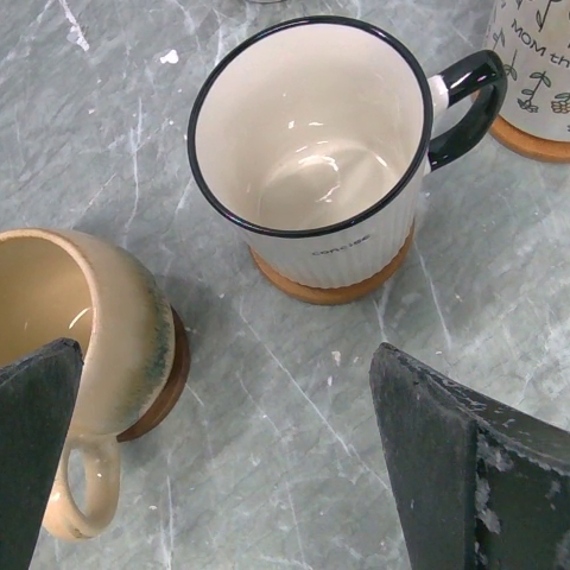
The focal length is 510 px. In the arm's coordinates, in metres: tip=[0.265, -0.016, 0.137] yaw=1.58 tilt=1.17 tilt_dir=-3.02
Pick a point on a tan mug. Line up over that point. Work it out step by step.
Tan mug: at (39, 285)
Where the gripper would land: (296, 384)
Error right in the picture: about -0.120 m
Error up in the picture: about 0.045 m
Picture right, in the arm's axes = (cos(yaw), sin(yaw)) = (cos(1.58), sin(1.58)) = (-0.009, 1.000)
Picture up, in the arm's axes = (-sin(yaw), cos(yaw)) = (-1.000, -0.009)
Move = error right * picture right + error up * picture up = -0.120 * (-0.009, 1.000) + 0.045 * (-1.000, -0.009) = (-0.044, -0.120) m
Goal = tip + move = (0.265, -0.016) + (-0.044, -0.120) = (0.221, -0.136) m
Distance to move = sqrt((-0.044)^2 + (-0.120)^2) = 0.128 m
Lined up before the move (within 0.02 m)? 0.128 >= 0.02, so no
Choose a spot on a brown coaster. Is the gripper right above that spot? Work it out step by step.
Brown coaster: at (316, 296)
Where the gripper would land: (296, 384)
Error right in the picture: about 0.012 m
Error up in the picture: about 0.044 m
Picture right, in the arm's axes = (cos(yaw), sin(yaw)) = (cos(1.58), sin(1.58)) = (-0.009, 1.000)
Picture up, in the arm's axes = (-sin(yaw), cos(yaw)) = (-1.000, -0.009)
Move = error right * picture right + error up * picture up = 0.012 * (-0.009, 1.000) + 0.044 * (-1.000, -0.009) = (-0.044, 0.012) m
Goal = tip + move = (0.265, -0.016) + (-0.044, 0.012) = (0.221, -0.004) m
Distance to move = sqrt((-0.044)^2 + 0.012^2) = 0.046 m
Lined up (within 0.02 m)? 0.046 >= 0.02, so no
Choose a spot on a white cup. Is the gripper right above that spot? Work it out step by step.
White cup: at (316, 153)
Where the gripper would land: (296, 384)
Error right in the picture: about 0.019 m
Error up in the picture: about 0.105 m
Picture right, in the arm's axes = (cos(yaw), sin(yaw)) = (cos(1.58), sin(1.58)) = (-0.009, 1.000)
Picture up, in the arm's axes = (-sin(yaw), cos(yaw)) = (-1.000, -0.009)
Move = error right * picture right + error up * picture up = 0.019 * (-0.009, 1.000) + 0.105 * (-1.000, -0.009) = (-0.105, 0.018) m
Goal = tip + move = (0.265, -0.016) + (-0.105, 0.018) = (0.160, 0.002) m
Distance to move = sqrt((-0.105)^2 + 0.018^2) = 0.107 m
Lined up (within 0.02 m)? 0.107 >= 0.02, so no
